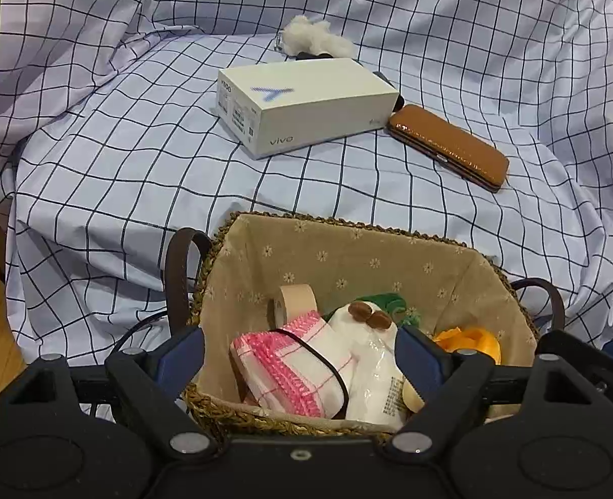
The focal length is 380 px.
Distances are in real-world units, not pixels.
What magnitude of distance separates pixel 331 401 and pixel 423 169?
25.7 centimetres

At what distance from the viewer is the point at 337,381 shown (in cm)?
21.7

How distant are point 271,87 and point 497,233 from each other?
257 millimetres

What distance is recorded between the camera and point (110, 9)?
1.170ft

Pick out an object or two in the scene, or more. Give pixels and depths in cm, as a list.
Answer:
- pink-and-white cloth [293, 364]: 21.2 cm
- woven basket [349, 258]: 30.4 cm
- phone box [306, 109]: 32.2 cm
- pale lilac sheet [450, 15]: 45.6 cm
- case [448, 147]: 38.2 cm

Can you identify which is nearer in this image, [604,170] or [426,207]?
[426,207]

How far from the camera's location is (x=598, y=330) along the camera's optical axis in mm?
319

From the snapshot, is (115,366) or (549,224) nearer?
(115,366)

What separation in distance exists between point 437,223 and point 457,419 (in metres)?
0.271

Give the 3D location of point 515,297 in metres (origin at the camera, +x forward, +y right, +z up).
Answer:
(0.262, 0.163, -0.038)

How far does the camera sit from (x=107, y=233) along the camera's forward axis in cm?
27.4

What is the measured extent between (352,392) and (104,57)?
0.450 m

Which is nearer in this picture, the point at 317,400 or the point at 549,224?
the point at 317,400

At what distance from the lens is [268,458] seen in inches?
2.24

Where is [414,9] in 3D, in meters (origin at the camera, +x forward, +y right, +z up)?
(0.474, 0.166, 0.365)

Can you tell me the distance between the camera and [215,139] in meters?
0.339

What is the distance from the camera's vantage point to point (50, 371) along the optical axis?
0.251ft

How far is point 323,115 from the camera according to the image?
1.115 feet
